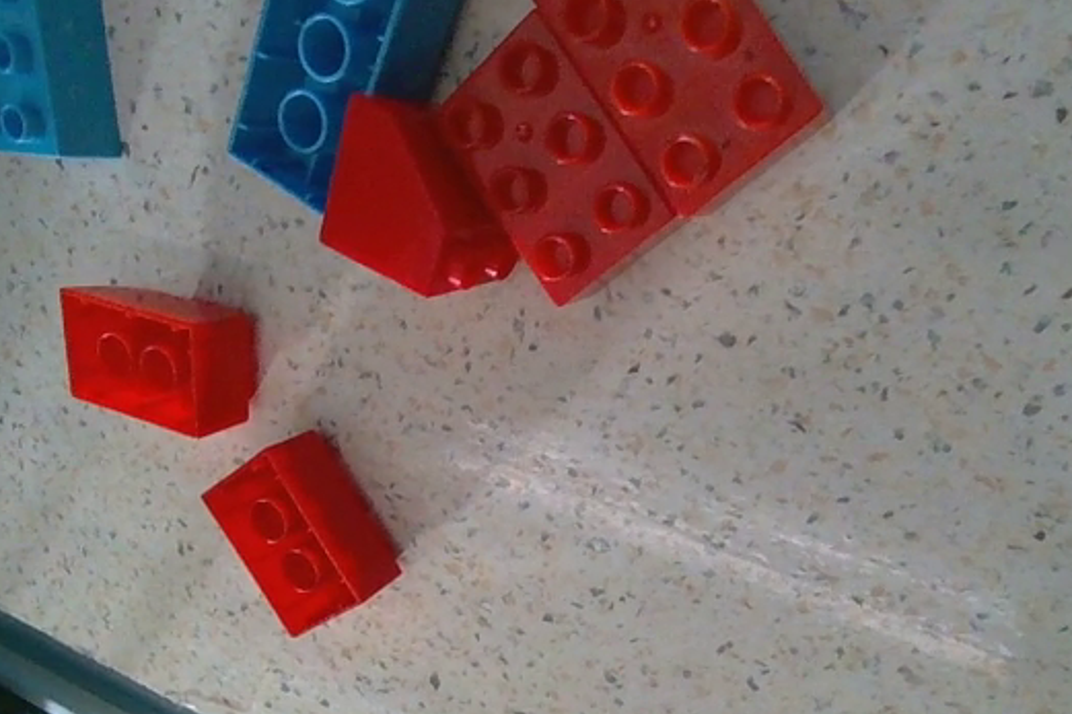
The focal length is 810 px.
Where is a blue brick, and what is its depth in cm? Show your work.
Pixel: (346, 29)
Opposite edges: (256, 43), (427, 100)
Size in the image = sqrt((427 - 256)^2 + (100 - 43)^2) = 180 px
Physical size: about 3.7 cm
Distance = focal length * physical size / size in the image = 810 * 3.7 / 180 = 16.6 cm
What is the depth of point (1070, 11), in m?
0.137
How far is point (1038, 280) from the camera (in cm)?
15.2
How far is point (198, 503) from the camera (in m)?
0.258
